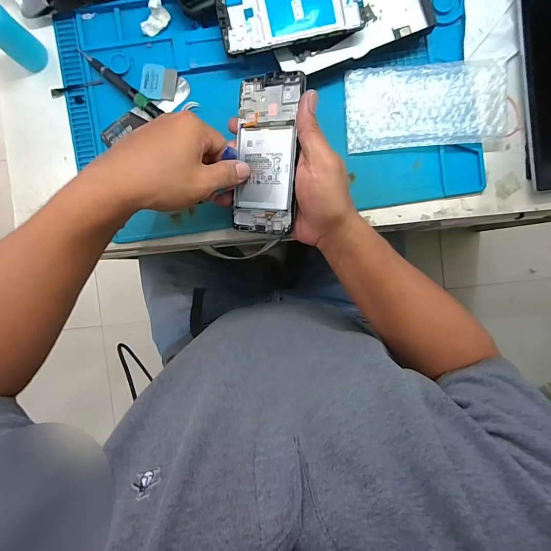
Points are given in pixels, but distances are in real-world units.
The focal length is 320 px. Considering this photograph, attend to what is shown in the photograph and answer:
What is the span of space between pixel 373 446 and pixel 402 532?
0.055 metres

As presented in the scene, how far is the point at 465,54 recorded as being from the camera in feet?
1.252

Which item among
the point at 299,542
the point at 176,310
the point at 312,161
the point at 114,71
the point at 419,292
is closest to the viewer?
the point at 299,542

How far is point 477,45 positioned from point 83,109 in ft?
1.549

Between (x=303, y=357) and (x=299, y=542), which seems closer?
(x=299, y=542)

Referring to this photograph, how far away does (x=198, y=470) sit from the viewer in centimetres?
22.8

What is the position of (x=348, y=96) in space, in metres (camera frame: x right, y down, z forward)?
(0.086, -0.213, 0.385)

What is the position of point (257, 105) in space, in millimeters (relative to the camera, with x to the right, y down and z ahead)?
(-19, -176, 335)

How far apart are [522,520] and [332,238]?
244 millimetres

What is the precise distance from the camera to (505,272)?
3.923 ft

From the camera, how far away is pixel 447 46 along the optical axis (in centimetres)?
38.5

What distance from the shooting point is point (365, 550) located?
0.575 feet

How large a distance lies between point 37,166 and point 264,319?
0.335m

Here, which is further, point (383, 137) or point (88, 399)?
point (88, 399)

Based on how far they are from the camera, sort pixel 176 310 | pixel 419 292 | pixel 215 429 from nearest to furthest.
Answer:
pixel 215 429 → pixel 419 292 → pixel 176 310

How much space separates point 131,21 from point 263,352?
16.35 inches

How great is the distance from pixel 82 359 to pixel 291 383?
1089 mm

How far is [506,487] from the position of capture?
209 millimetres

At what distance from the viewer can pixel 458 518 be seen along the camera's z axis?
0.611ft

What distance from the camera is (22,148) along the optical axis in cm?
38.9

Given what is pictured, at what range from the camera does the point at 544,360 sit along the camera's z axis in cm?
117.6

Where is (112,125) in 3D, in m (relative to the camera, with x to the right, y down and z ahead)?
(-0.197, -0.180, 0.390)
